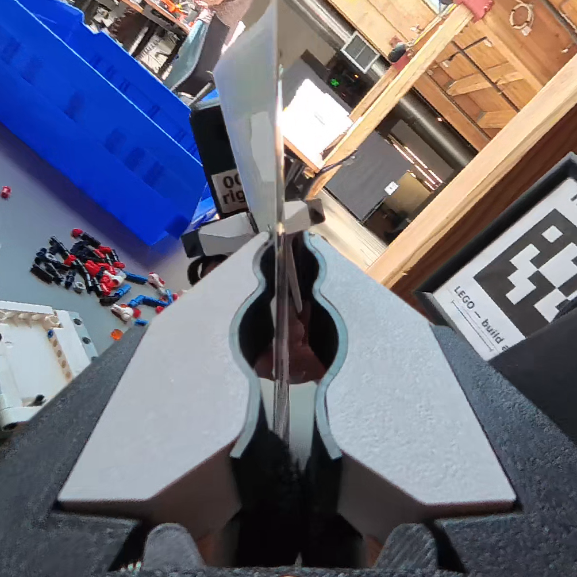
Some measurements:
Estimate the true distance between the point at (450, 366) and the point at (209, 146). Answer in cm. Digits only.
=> 27.3
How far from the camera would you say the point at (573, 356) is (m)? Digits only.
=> 0.286
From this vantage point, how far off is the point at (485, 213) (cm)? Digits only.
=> 81.3
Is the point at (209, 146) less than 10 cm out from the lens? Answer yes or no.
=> No
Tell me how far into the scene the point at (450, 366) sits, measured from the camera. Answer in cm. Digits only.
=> 8.6
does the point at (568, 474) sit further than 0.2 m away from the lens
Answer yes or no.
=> No
